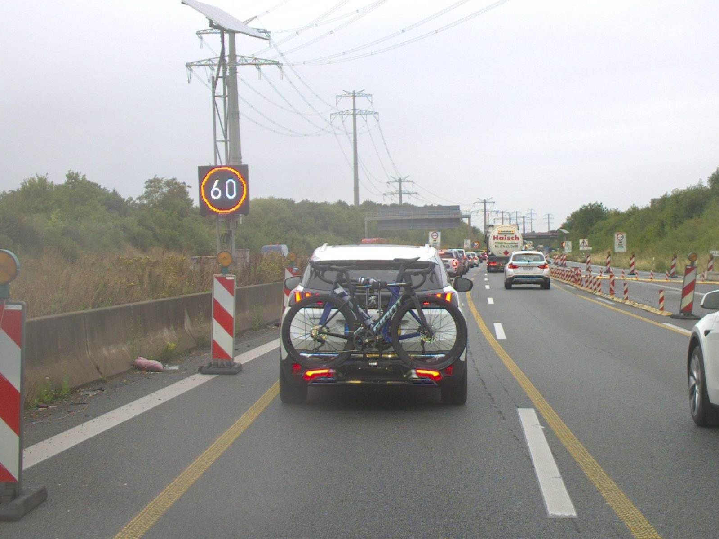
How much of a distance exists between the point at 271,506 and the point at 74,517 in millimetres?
1181

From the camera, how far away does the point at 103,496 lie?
931 centimetres

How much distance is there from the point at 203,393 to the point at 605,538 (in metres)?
8.40

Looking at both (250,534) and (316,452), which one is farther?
(316,452)

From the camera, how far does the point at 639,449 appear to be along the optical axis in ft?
38.2

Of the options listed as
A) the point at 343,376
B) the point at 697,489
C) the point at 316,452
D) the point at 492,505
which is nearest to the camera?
the point at 492,505

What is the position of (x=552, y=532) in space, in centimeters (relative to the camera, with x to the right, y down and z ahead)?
(105, 143, 837)

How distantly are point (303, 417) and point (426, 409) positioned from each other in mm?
1106

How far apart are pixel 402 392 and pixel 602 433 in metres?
2.35

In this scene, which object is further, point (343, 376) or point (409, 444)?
point (343, 376)

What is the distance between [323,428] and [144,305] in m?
6.88

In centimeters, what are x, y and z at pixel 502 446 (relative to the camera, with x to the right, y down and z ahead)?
(110, 135, 1184)

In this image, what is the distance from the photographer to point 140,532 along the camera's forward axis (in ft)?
27.2

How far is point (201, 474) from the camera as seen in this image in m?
10.4

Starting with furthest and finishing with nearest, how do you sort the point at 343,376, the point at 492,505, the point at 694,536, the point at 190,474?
the point at 343,376, the point at 190,474, the point at 492,505, the point at 694,536

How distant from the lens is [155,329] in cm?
1947

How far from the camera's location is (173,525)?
8.52 m

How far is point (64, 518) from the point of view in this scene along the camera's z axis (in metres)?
8.78

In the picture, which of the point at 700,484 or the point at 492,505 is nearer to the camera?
the point at 492,505

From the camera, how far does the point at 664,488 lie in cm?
985

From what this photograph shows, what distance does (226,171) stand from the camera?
34.6 meters

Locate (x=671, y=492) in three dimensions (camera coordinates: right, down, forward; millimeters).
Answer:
(1985, 1409, 9778)

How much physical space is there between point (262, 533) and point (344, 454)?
128 inches
